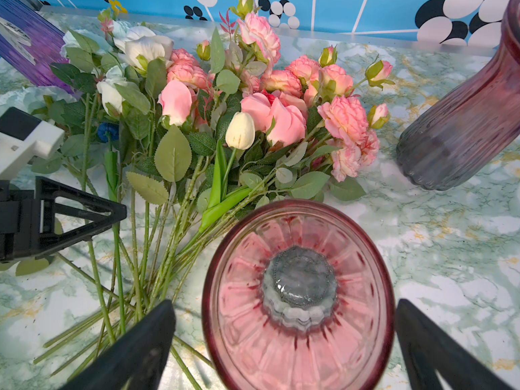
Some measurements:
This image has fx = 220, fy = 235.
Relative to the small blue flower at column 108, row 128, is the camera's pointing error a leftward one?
no
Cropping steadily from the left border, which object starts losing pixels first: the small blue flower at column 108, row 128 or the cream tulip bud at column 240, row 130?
the small blue flower
